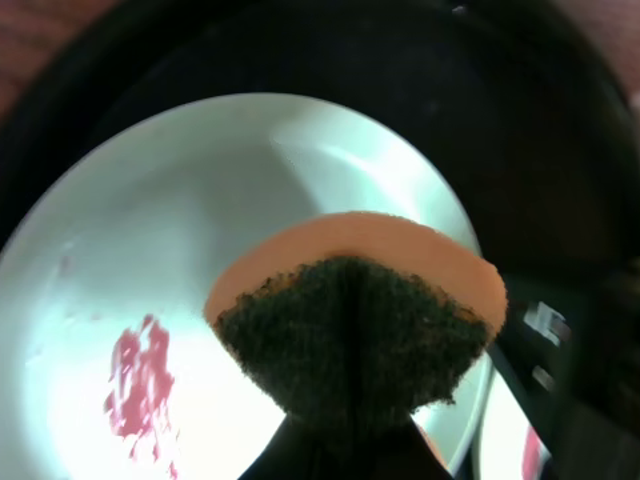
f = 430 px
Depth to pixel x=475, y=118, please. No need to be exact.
200 millimetres
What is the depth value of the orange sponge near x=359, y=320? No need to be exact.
68 millimetres
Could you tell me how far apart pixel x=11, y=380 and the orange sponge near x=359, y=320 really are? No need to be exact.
126 millimetres
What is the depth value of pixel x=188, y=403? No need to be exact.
154 millimetres
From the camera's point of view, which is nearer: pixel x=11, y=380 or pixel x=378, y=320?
pixel x=378, y=320
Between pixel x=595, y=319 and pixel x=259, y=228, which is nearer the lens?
pixel x=595, y=319
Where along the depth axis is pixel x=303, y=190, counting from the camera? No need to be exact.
169 millimetres
